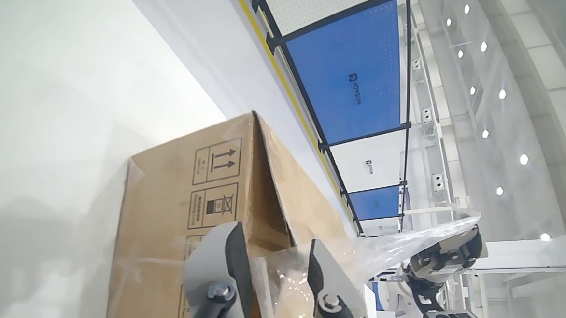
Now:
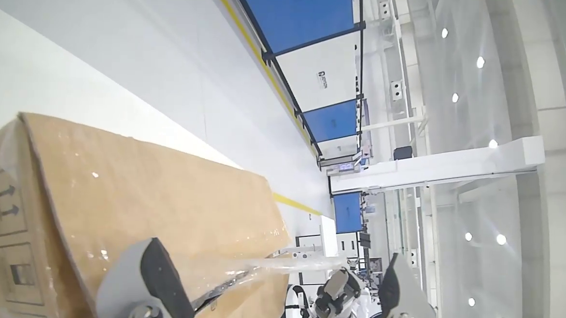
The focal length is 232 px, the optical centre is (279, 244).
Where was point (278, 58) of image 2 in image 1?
[331, 147]
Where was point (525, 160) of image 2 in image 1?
out of view
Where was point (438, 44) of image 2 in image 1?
[479, 143]
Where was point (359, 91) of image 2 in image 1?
[402, 179]
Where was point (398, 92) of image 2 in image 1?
[439, 184]
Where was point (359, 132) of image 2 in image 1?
[401, 214]
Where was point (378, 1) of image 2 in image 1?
[420, 108]
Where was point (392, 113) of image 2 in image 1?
[434, 201]
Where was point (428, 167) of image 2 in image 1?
hidden
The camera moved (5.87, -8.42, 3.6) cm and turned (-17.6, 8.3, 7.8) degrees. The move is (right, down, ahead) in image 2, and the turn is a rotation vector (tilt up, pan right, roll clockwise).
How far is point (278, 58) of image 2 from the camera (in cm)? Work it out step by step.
Same point in image 1: (331, 147)
Lens distortion: too large to triangulate
Depth by eye ≈ 258.1 cm
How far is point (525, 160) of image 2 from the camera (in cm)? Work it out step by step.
Same point in image 1: out of view, so can't triangulate
Depth by eye ≈ 436.4 cm
